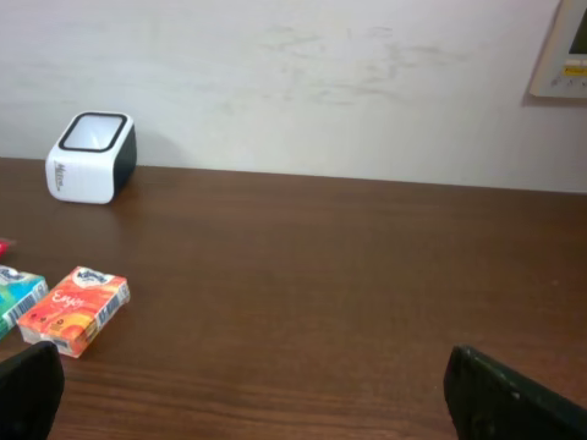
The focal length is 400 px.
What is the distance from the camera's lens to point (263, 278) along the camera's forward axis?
397 mm

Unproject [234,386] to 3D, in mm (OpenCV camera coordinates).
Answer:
(-43, 120, 282)

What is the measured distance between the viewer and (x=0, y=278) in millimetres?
313

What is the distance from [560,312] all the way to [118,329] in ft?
1.322

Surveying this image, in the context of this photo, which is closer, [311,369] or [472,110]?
[311,369]

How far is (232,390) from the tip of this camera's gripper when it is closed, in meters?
0.207

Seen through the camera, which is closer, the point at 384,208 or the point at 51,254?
the point at 51,254

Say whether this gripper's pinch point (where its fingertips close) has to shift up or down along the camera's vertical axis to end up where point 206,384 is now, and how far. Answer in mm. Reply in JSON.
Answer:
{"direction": "down", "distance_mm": 84}

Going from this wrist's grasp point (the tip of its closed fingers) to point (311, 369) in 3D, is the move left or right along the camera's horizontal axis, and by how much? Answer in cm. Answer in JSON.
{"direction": "right", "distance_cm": 2.3}

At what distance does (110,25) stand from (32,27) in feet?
0.377

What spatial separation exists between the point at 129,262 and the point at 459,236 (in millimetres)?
389

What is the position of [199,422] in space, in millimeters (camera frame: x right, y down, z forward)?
(-62, 133, 255)

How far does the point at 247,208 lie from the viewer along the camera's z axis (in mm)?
523

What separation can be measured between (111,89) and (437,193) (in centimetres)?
50.9

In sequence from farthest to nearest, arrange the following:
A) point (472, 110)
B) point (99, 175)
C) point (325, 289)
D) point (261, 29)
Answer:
point (472, 110) > point (261, 29) > point (99, 175) > point (325, 289)

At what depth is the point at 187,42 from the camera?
1.761ft

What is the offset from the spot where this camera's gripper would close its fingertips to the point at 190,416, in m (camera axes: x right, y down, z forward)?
(-0.059, 0.096, 0.163)

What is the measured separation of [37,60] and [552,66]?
0.721 m

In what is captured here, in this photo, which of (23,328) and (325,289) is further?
(325,289)

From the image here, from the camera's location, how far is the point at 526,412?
0.072 meters

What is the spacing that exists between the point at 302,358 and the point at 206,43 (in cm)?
43.9

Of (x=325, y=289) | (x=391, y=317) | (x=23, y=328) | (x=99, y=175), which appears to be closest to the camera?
(x=23, y=328)

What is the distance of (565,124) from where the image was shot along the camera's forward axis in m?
0.612

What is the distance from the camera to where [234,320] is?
33.9 centimetres

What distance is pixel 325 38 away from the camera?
543 mm

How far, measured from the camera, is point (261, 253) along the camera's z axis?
1.422 feet

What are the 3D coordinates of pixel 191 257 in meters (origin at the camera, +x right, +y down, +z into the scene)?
(-0.109, 0.040, 0.414)
